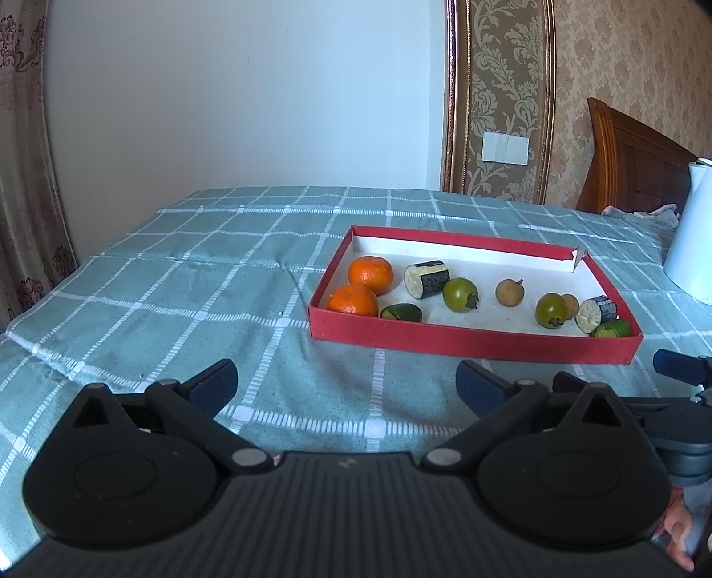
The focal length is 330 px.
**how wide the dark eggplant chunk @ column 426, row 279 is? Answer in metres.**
0.045 metres

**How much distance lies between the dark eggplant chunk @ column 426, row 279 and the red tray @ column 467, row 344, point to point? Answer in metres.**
0.084 metres

